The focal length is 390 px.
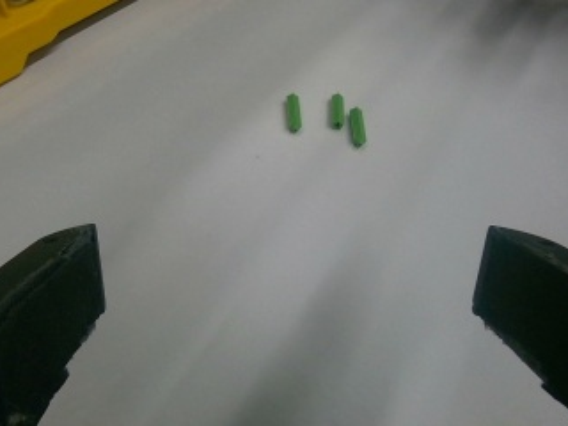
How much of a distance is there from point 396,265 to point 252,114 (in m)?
0.108

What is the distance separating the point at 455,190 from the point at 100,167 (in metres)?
0.174

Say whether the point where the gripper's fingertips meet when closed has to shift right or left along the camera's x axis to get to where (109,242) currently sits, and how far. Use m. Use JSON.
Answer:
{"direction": "left", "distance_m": 0.073}

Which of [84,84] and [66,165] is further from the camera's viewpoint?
[84,84]

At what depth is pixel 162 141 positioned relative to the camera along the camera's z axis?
0.188 metres

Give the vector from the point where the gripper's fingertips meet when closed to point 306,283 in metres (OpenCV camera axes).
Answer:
(0.007, 0.022, 0.044)

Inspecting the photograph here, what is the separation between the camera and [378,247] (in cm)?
17.3

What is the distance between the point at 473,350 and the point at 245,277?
0.092 metres

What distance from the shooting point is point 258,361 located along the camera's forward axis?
137mm

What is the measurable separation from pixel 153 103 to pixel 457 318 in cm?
17.8

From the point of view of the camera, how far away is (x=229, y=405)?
0.127 metres

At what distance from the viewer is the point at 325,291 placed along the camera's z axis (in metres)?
0.157

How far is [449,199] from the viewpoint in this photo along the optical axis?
0.196m

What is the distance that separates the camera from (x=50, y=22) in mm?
200

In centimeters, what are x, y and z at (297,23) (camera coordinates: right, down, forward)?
(0.9, -13.2, 26.9)

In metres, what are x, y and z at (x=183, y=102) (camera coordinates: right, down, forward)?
(-0.055, -0.061, 0.207)

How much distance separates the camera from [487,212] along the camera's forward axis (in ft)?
0.642

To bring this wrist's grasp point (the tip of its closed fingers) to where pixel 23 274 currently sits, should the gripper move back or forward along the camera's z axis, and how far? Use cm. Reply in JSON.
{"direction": "back", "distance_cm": 5.0}

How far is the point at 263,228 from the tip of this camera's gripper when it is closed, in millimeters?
57

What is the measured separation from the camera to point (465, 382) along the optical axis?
0.146 m

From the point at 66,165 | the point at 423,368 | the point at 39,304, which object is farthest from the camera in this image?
the point at 66,165

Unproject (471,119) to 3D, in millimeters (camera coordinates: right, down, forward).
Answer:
(110, -55, 235)

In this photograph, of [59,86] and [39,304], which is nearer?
[39,304]

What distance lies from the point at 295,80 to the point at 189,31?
0.081m

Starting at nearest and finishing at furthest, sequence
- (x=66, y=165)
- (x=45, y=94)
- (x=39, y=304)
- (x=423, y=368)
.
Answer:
1. (x=39, y=304)
2. (x=423, y=368)
3. (x=66, y=165)
4. (x=45, y=94)

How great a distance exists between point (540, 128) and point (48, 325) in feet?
0.891

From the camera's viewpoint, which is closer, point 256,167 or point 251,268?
point 251,268
